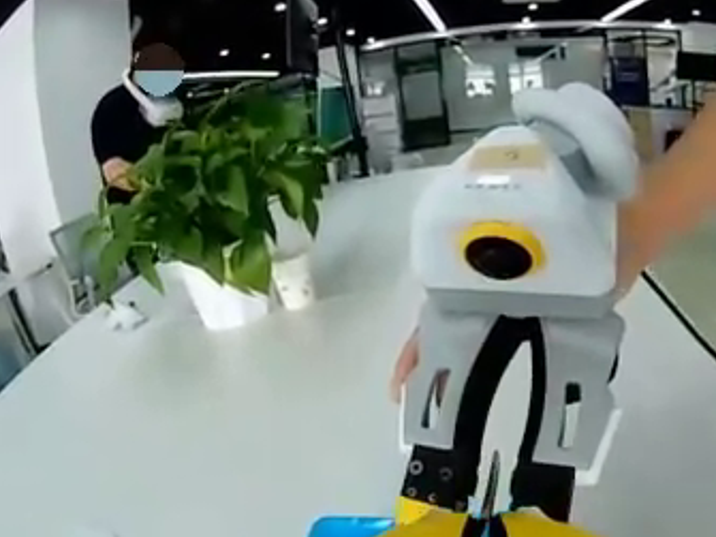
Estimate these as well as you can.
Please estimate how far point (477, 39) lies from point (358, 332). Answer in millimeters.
5492 millimeters

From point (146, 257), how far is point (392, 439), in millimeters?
432 millimeters

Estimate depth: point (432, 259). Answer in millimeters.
160 millimeters

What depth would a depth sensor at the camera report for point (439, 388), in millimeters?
176 millimeters

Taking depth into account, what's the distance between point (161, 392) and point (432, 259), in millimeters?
508 millimeters

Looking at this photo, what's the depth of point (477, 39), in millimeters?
4993 millimeters

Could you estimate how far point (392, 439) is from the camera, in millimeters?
369 millimeters

